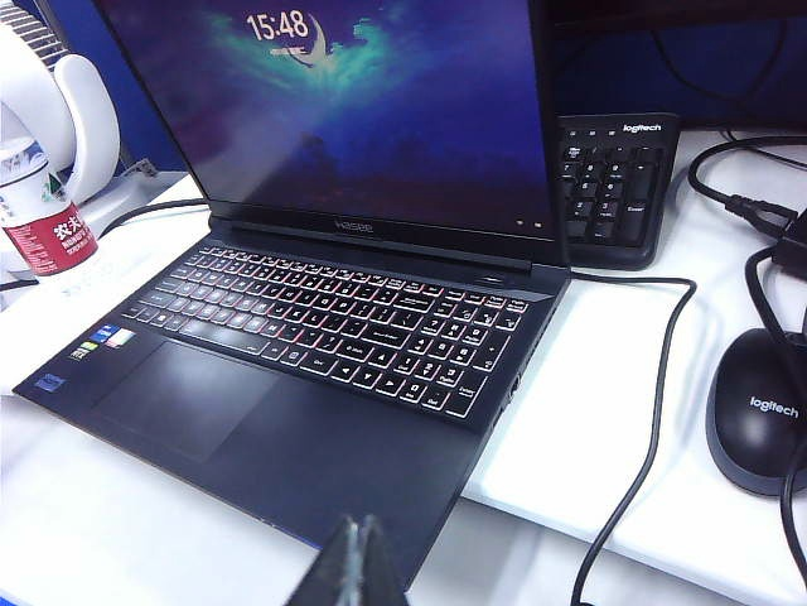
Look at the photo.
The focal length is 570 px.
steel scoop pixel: Can't see any steel scoop
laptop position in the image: (315, 378)
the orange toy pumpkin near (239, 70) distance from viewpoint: Not in frame
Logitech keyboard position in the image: (613, 183)
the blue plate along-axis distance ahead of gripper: Not in view
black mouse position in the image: (755, 412)
